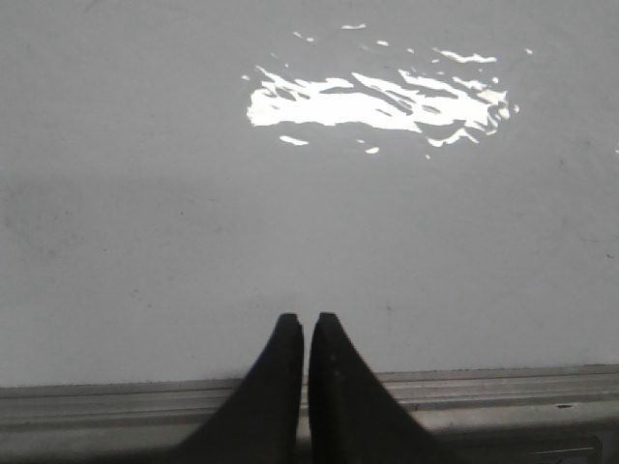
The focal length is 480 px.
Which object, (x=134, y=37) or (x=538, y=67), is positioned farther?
(x=538, y=67)

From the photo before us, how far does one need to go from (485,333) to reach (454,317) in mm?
12

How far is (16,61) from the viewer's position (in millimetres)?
148

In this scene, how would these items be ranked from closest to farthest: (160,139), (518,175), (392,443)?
(392,443)
(160,139)
(518,175)

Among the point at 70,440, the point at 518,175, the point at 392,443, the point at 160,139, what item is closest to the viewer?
the point at 392,443

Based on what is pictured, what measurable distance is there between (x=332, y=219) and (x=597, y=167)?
103mm

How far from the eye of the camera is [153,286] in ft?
0.472

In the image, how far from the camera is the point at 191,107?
0.155 metres

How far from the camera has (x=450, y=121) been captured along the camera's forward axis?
0.565 ft

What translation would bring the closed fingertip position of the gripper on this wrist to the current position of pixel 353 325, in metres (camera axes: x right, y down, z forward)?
(0.014, 0.003, 0.037)

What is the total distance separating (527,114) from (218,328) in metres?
0.134

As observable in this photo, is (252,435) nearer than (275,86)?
Yes

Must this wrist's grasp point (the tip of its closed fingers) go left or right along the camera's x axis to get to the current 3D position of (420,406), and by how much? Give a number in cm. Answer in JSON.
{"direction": "right", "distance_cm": 3.5}

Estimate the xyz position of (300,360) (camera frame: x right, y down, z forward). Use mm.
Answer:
(-2, 28, 91)

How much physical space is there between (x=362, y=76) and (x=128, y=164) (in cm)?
8.4

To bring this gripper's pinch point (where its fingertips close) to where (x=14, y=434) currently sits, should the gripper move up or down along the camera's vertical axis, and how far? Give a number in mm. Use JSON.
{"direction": "down", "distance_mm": 26}

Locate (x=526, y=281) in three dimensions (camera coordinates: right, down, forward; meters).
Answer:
(0.074, 0.024, 0.165)

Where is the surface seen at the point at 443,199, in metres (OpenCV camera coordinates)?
(0.046, -0.004, 0.165)

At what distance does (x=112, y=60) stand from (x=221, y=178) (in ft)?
0.166

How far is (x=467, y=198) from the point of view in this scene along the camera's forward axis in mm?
167

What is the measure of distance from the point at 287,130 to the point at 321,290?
5.4cm

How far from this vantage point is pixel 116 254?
144 mm

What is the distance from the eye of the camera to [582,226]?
173mm

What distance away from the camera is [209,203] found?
151mm

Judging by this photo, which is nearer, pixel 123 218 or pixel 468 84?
pixel 123 218

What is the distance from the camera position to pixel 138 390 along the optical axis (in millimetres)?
137

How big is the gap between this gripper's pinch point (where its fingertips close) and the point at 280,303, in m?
0.034
